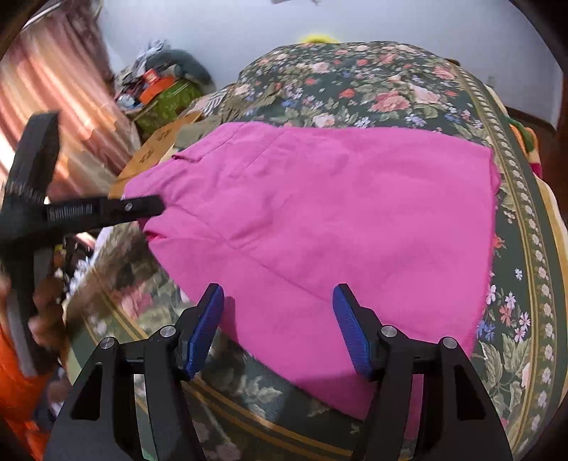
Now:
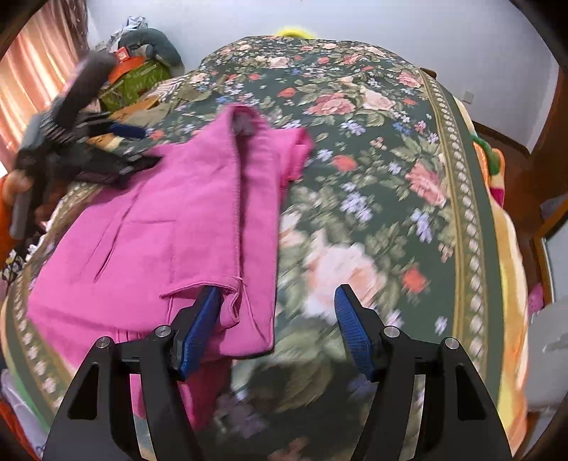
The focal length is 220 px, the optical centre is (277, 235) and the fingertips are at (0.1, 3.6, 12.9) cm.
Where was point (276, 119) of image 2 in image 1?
[345, 118]
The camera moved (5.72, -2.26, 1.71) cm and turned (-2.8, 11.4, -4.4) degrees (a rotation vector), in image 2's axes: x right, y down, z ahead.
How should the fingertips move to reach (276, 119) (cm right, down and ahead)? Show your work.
Same point in image 1: (345, 118)
Lens distortion: too large to triangulate
Depth by eye ≈ 25.7 cm
Right of the camera ≈ -0.2 cm
Down from the camera ≈ -15.0 cm
Offset = (right, down, depth) - fingertips = (-0.2, -15.0, 25.7) - (0.1, 3.6, 12.9) = (-0.3, -18.6, 12.8) cm
Between the fingers? no
